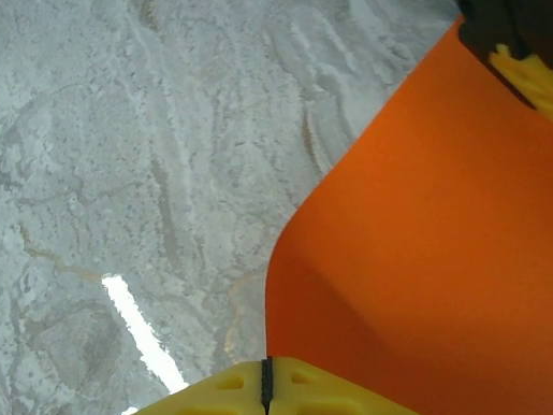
Depth-wise, of the surface at (439,372) and the surface at (346,61), the nearer is the surface at (439,372).
The surface at (316,91) sits 152 millimeters from the camera.
Along the camera's viewing axis, the surface at (99,53) is 179 millimeters out.
The distance from the surface at (316,91) to the surface at (226,348) is 94 millimeters.
